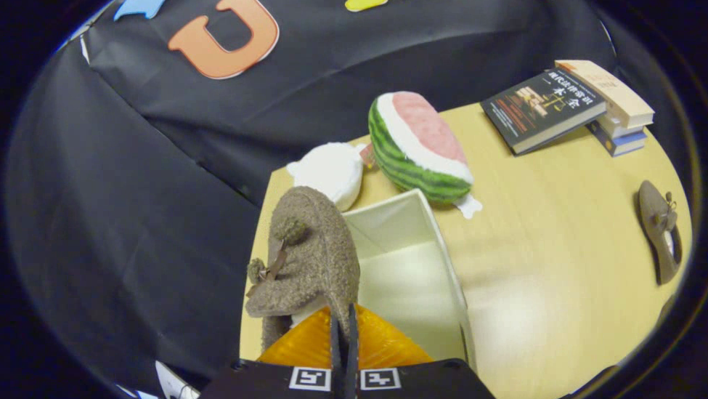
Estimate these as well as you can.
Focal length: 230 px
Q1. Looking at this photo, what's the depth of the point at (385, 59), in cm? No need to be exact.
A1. 53 centimeters

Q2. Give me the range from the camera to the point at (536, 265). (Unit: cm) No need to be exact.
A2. 26 centimeters

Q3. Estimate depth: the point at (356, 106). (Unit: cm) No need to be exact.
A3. 65 centimeters

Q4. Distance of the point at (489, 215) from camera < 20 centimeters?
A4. No

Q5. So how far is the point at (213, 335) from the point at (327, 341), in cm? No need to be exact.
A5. 90 centimeters

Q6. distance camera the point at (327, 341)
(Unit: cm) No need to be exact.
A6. 9 centimeters

